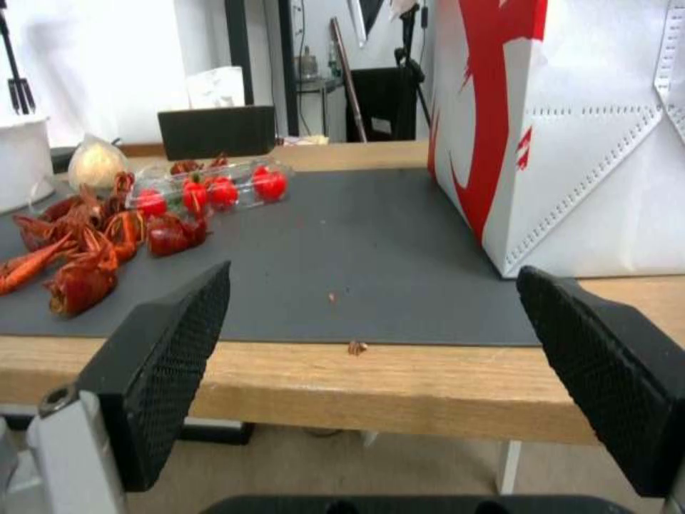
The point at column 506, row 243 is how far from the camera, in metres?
0.265
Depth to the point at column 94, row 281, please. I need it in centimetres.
27.7
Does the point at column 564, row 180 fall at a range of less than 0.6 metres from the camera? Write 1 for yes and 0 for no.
1
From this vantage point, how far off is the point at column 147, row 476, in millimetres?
73
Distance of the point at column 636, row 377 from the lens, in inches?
2.9
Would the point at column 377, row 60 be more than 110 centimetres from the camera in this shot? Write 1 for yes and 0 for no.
1
